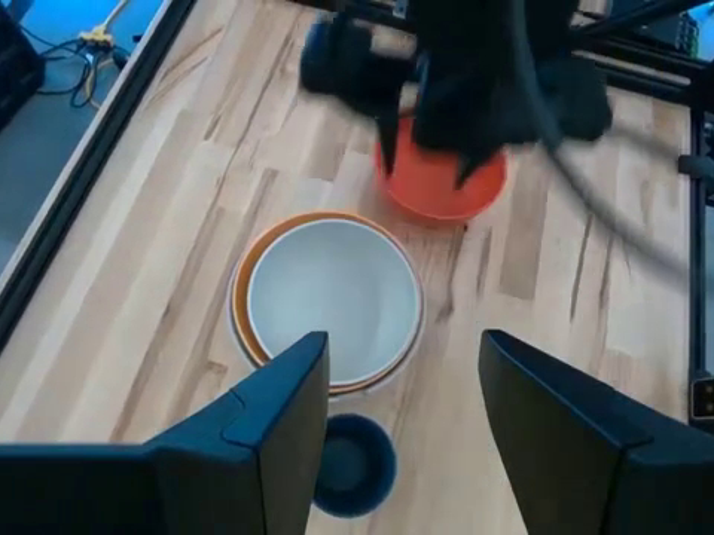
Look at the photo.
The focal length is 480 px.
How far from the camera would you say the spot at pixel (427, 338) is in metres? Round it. Looks like 0.53m.
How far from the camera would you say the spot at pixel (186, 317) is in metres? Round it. Looks like 0.51m.
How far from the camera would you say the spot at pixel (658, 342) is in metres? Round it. Looks like 0.56m.
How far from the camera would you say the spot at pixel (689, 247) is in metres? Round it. Looks like 0.62m.
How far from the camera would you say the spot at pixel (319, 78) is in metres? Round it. Looks like 0.29m.
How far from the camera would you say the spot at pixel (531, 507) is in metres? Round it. Looks like 0.08m.
